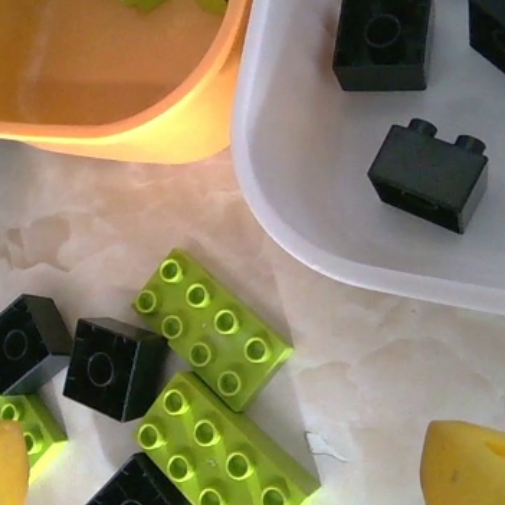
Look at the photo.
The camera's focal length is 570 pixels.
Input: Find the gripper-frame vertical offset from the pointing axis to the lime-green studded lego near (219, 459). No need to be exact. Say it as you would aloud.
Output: Down by eighty-three millimetres.
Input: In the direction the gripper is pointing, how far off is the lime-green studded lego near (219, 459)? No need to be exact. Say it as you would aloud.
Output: Seventy-five millimetres.
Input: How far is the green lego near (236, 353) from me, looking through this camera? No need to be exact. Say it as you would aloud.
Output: Two hundred twelve millimetres.
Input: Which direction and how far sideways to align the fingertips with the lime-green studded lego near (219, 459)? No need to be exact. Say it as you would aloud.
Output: Left by one millimetre.
